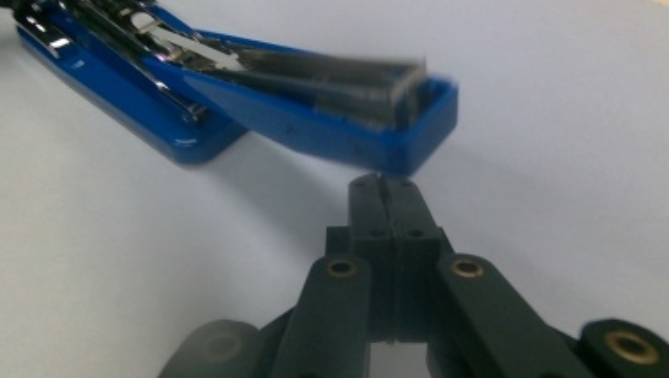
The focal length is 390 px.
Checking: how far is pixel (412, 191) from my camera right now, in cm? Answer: 9.5 centimetres
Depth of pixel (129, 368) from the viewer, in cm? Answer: 11.1 centimetres
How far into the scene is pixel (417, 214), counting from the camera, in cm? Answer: 8.5 centimetres
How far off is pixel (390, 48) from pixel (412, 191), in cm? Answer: 11.8 centimetres
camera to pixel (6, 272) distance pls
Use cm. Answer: 12.6 centimetres
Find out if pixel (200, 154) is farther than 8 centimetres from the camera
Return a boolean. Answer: true
